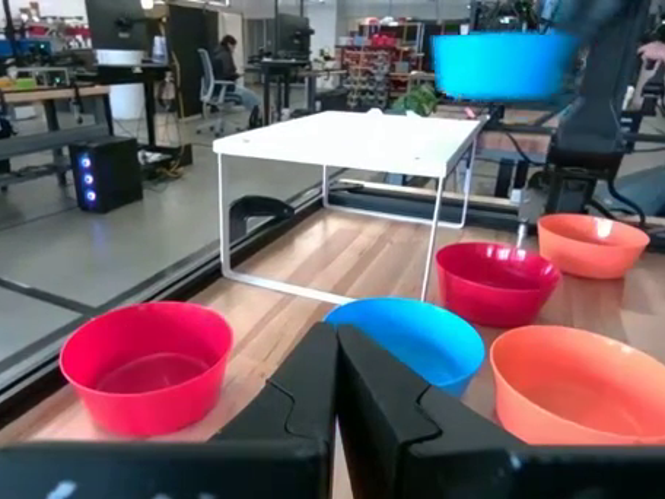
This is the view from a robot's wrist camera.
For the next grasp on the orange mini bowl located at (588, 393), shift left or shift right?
Right, I think.
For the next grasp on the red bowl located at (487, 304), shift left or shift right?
Right, I think.
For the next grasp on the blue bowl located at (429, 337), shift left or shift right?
Right, I think.
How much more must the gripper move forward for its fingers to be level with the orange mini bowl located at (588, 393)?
Around 20.0 centimeters to go.
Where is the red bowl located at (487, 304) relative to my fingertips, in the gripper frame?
Measured from the fingertips in the gripper's own frame, the red bowl located at (487, 304) lies 16.2 centimeters to the right, 12.2 centimeters down and 29.8 centimeters forward.
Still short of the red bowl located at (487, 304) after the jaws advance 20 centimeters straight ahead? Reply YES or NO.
YES
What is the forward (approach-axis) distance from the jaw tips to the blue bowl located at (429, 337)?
Around 24.7 centimeters to go.
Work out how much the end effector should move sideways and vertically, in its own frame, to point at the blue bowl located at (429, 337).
Move 9.6 centimeters to the right and 12.8 centimeters down.
